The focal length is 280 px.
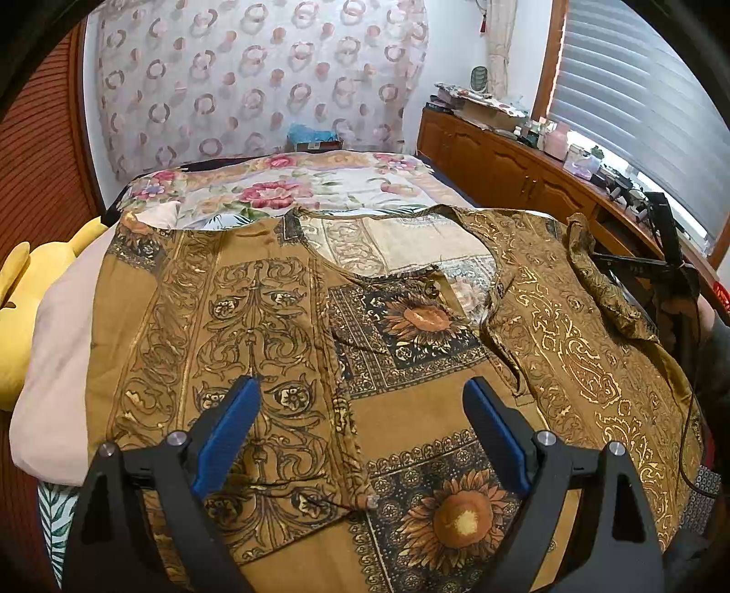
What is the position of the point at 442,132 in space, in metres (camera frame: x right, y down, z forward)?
(0.573, -1.235, 1.696)

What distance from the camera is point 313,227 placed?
258 millimetres

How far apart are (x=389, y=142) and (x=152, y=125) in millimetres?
1708

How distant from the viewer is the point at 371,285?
0.212 meters

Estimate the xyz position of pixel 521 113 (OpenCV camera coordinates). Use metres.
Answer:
(1.028, -1.230, 1.287)

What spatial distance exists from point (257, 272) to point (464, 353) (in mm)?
162

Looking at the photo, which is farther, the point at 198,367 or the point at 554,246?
the point at 554,246

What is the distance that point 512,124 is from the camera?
1295 mm

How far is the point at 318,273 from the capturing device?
21.5 cm

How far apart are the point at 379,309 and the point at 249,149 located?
188.8 cm

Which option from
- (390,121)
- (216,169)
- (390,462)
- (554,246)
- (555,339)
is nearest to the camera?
(390,462)

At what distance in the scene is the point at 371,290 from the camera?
0.681ft

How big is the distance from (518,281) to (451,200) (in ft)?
2.940

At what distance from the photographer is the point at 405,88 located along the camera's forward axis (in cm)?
157.3

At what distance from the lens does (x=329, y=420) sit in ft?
0.451

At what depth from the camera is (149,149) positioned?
1226mm

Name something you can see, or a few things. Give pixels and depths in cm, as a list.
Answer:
- shirt (283, 347): 16.5 cm
- bed (320, 183): 98.4 cm

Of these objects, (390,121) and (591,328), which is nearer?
(591,328)
